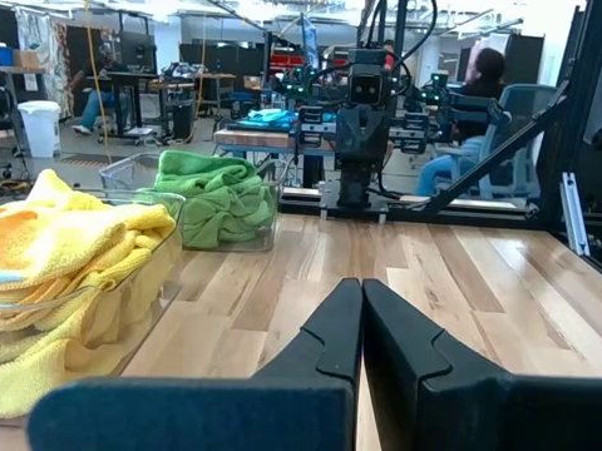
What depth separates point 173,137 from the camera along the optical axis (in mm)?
5228

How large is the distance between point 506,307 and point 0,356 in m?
0.479

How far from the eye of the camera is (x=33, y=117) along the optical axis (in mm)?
4901

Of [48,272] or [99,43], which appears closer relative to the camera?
[48,272]

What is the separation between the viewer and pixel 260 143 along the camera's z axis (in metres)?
1.850

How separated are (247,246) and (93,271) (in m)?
0.321

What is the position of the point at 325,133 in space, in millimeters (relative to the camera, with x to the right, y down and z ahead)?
(37, -135, 596)

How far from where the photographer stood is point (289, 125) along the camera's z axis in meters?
2.016

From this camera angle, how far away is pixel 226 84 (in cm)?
501.1

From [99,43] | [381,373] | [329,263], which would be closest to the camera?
[381,373]

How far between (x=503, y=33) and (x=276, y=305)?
4.619 meters

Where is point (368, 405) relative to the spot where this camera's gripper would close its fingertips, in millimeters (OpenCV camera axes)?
(37, 126, 215)

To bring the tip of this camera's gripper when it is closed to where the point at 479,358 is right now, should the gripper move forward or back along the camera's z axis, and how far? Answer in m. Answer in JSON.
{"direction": "back", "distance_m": 0.045}

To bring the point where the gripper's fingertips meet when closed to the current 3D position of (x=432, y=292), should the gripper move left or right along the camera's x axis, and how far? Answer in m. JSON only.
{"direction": "right", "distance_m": 0.148}

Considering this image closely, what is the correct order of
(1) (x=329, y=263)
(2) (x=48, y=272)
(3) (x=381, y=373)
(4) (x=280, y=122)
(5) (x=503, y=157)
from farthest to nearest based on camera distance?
(4) (x=280, y=122) > (5) (x=503, y=157) > (1) (x=329, y=263) > (2) (x=48, y=272) > (3) (x=381, y=373)

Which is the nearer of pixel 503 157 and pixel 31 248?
pixel 31 248

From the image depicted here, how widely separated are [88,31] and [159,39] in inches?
30.96

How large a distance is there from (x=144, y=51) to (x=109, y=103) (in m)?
0.781

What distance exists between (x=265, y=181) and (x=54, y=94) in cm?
545.1

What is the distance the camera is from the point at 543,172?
0.710 m

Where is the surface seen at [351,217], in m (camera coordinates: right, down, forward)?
(0.096, -0.015, 0.756)

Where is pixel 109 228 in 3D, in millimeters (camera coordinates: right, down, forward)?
(-148, 3, 324)

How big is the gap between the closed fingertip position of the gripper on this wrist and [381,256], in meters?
0.506

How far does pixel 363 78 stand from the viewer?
562 millimetres

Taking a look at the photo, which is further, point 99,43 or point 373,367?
point 99,43

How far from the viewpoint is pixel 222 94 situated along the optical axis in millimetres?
5013

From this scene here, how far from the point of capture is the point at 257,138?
6.054 ft
